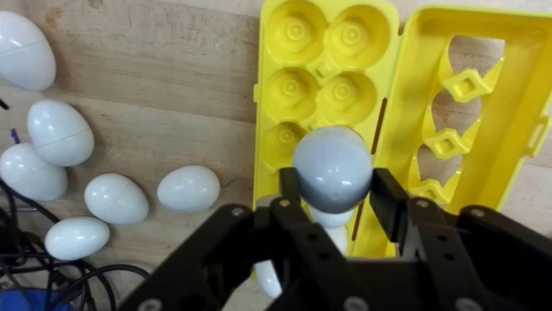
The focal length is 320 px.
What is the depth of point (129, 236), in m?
0.371
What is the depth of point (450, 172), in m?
0.316
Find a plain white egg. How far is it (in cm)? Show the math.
Location: (188, 189)
Edge pixels: (158, 188), (220, 188)
Size in pixels = 220 - 158 = 62 px
Real size: about 5.8 cm
Distance = focal length * real size / size in pixels = 320 * 5.8 / 62 = 29.9 cm
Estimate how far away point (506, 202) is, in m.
0.335
